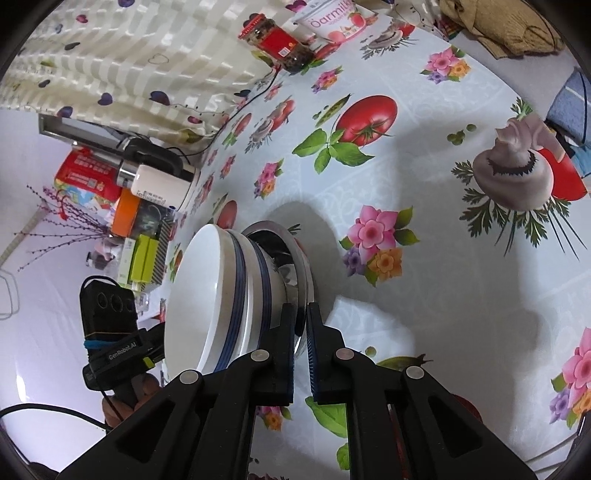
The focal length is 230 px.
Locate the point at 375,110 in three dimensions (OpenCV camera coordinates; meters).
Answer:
(0.073, -0.128, 0.169)

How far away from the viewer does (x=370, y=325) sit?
0.431 feet

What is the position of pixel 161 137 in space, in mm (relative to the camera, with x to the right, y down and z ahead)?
(-375, -320, 501)

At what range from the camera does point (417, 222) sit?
12.5cm

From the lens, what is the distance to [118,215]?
1.965ft

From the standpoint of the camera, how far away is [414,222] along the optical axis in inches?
4.98

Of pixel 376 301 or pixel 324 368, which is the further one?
pixel 376 301

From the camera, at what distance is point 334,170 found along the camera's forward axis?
189mm

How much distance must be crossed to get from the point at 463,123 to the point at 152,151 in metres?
0.581

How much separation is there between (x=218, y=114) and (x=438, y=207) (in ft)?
2.007

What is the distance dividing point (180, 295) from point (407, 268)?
0.168 metres

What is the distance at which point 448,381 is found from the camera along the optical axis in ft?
0.280

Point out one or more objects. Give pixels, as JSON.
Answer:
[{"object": "jar", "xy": [280, 46]}]

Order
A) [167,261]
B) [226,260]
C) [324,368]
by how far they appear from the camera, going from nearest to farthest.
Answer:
[324,368]
[226,260]
[167,261]

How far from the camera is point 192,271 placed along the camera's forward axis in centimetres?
16.3

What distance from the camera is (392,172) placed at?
0.145m

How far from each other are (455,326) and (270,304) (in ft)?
0.329

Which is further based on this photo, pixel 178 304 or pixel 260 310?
pixel 178 304
